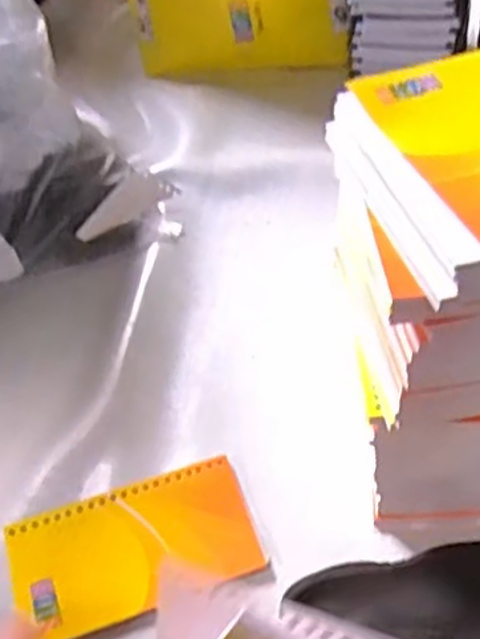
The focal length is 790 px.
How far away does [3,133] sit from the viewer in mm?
589

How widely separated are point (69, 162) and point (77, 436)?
23.4 centimetres

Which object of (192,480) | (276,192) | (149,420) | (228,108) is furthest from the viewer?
(228,108)

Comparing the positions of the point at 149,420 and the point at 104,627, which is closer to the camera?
the point at 104,627

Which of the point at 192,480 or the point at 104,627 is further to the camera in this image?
the point at 192,480

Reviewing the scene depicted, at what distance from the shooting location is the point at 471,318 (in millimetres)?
300

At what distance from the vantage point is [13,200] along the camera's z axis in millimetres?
609

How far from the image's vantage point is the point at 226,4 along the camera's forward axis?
0.729 meters

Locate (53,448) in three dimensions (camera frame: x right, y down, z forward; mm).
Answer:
(-114, 81, 500)

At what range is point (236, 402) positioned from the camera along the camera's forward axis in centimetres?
52.2

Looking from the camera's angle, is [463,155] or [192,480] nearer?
[463,155]

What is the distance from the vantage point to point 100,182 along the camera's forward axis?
63.8 cm

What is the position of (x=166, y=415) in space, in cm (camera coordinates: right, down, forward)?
(-4.7, 6.3, 51.2)

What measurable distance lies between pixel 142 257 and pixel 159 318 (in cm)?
6.7

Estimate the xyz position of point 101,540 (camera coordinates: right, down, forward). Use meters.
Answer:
(-0.077, 0.124, 0.442)

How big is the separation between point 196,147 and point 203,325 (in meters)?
0.207

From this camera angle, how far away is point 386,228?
320 mm

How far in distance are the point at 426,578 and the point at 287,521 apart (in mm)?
90

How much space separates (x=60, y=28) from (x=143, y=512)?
2.066 ft

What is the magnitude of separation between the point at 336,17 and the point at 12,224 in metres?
0.354

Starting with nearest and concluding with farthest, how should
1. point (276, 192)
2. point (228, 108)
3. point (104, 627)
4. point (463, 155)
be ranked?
1. point (463, 155)
2. point (104, 627)
3. point (276, 192)
4. point (228, 108)

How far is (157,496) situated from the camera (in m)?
0.456

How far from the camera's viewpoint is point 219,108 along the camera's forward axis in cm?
75.3
